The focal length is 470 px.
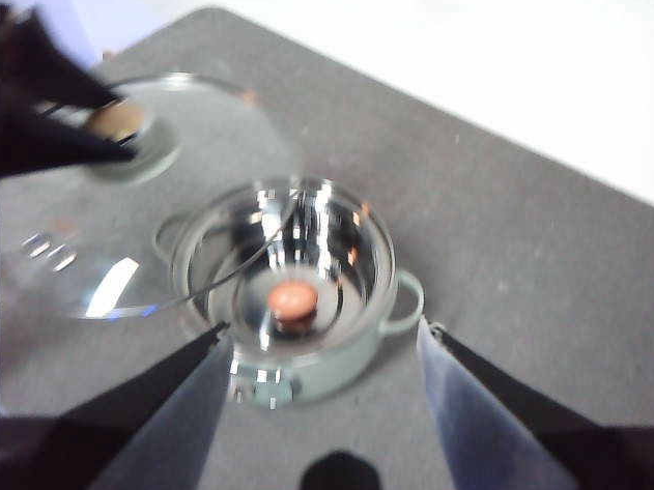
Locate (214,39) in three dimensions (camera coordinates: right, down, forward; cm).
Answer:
(-22.4, -40.9, 93.6)

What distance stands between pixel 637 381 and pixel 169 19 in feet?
3.397

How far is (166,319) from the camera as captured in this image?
0.596 meters

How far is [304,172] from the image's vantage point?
73.6cm

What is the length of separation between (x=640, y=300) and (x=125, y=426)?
704 mm

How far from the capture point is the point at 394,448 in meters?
0.515

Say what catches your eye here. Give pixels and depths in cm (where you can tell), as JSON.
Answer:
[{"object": "pot", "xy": [306, 375], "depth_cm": 45.2}, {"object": "lid", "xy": [160, 192]}]

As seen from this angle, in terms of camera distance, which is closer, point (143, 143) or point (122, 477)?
point (122, 477)

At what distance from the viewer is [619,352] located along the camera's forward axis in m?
0.576

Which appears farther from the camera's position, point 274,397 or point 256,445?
point 256,445

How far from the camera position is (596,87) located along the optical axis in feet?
2.073

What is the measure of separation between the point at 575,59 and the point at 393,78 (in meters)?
0.316

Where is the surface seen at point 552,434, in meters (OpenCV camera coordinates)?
(0.036, 0.030, 0.074)

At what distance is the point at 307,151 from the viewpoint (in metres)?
0.763

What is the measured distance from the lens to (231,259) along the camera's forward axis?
0.549 meters

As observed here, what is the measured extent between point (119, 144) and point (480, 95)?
24.61 inches

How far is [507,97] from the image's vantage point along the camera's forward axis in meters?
0.733

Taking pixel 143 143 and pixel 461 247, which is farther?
pixel 461 247
